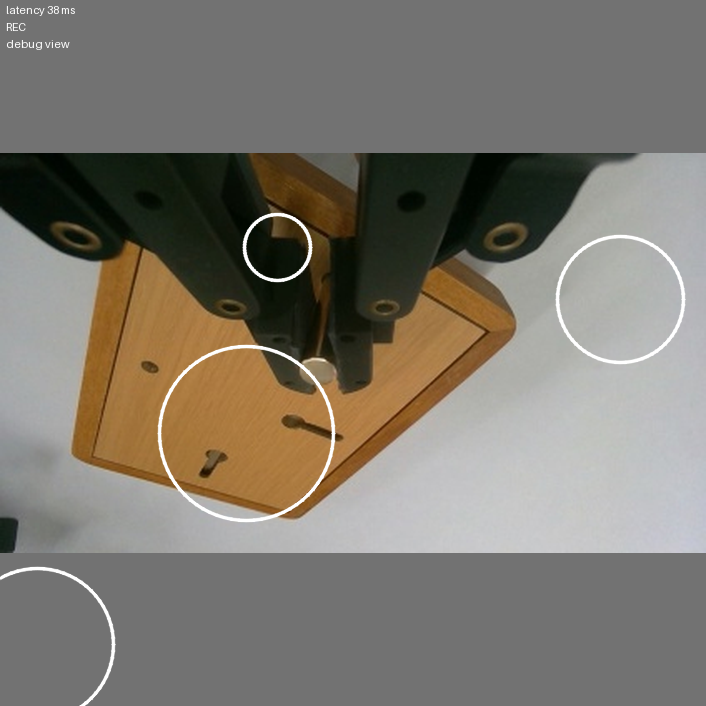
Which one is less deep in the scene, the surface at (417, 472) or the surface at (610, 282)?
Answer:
surface at (610, 282)
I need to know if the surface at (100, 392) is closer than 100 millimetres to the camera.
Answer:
No.
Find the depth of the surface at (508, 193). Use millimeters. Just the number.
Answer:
51
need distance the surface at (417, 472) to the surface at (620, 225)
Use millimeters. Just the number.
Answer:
153
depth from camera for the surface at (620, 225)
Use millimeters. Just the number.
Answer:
135
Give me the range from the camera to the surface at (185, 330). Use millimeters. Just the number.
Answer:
116
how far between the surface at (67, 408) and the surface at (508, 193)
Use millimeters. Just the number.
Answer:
257
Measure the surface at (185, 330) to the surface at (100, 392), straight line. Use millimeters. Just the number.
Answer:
58
